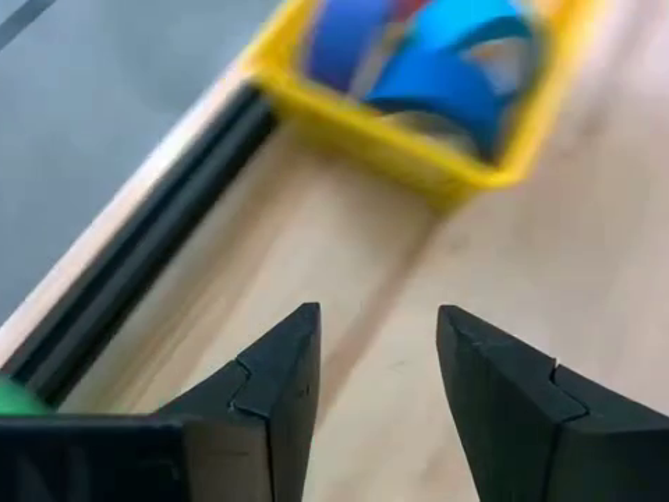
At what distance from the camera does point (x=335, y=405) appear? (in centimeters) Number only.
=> 18.1
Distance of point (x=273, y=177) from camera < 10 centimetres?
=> No.
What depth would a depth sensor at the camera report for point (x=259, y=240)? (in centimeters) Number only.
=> 20.6
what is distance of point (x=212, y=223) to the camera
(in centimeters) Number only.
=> 20.9
